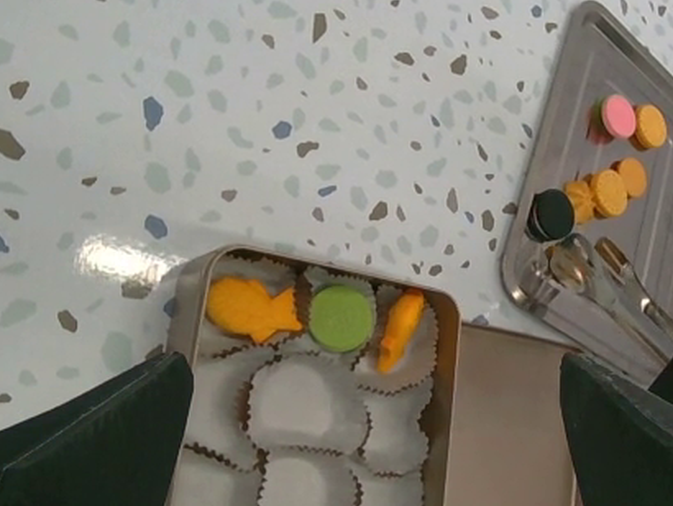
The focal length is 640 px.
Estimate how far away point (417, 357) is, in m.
0.465
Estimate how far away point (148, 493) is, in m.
0.122
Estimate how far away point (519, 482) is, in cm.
53.9
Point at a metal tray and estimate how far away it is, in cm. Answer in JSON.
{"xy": [603, 59], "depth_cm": 67.5}
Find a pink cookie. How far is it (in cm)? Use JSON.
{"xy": [618, 112], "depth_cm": 65.5}
